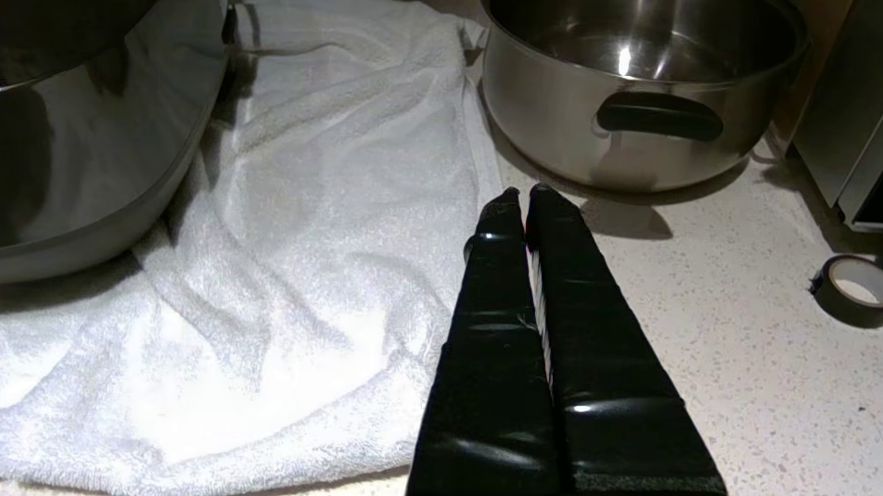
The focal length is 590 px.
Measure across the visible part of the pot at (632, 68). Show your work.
Actual size ≈ 22.6 cm
Edges: (484, 68), (797, 68)
Size in the image = 797 − 484 = 313 px
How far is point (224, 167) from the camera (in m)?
0.461
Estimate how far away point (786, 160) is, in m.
0.513
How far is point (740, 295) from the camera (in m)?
0.411
